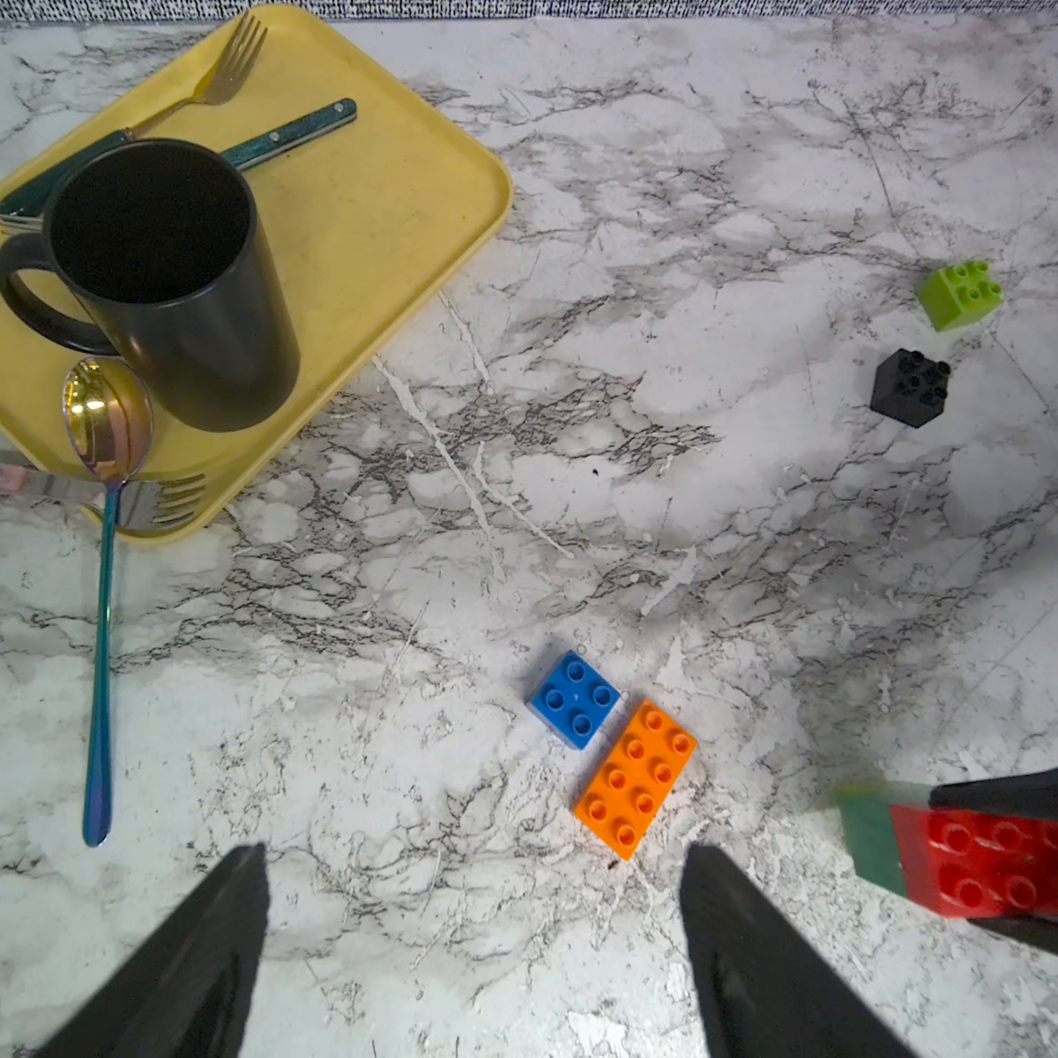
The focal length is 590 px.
If the photo is rotated 180 degrees, on which side of the red toy brick near (1010, 861) does the blue brick near (573, 698) appear, left or right?
right
If you counted objects on each side of the photo's vertical midline, which side's count, right or left, would leave out the red toy brick near (1010, 861)?
left
If a pointer landed on the black mug when it was meant for the lime brick near (962, 293), which direction would correct it, left or right?
right
Is a leftward move in the image the correct choice for getting from the blue brick near (573, 698) to the lime brick near (962, 293)?
no
If the photo is cropped starting at the lower edge, would the black mug be removed before the blue brick near (573, 698)?
no
